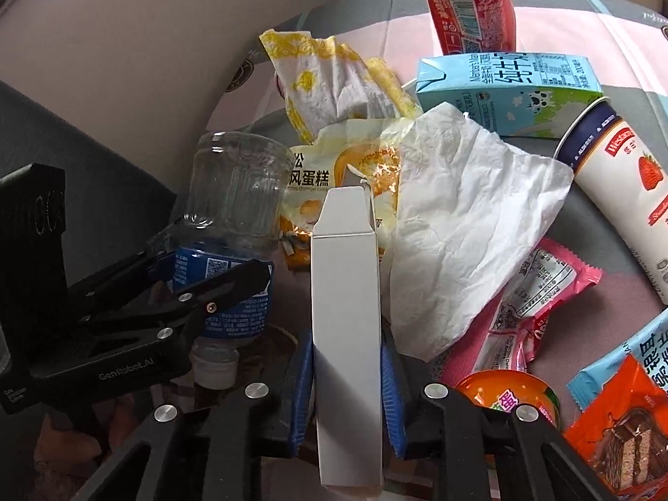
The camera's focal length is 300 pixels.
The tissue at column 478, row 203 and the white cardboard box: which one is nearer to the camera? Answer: white cardboard box
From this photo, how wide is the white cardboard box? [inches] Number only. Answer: 0.9
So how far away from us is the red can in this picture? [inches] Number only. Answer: 5.2
